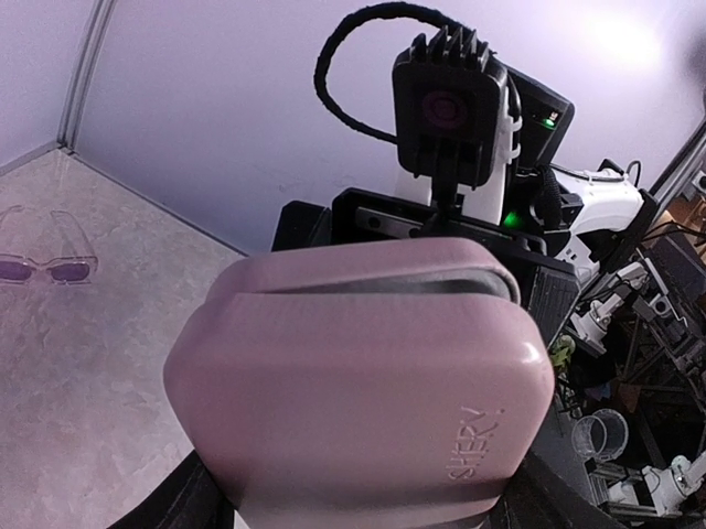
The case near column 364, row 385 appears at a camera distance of 5.5 centimetres.
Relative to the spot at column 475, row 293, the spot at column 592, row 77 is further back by 43.1 centimetres.
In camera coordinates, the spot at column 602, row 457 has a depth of 65.1 centimetres.
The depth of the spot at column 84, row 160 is 57.3 centimetres.
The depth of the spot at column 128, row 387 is 34.9 centimetres.
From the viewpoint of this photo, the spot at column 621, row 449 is 63.1 centimetres away.
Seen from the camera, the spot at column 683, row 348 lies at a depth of 225.7 centimetres.
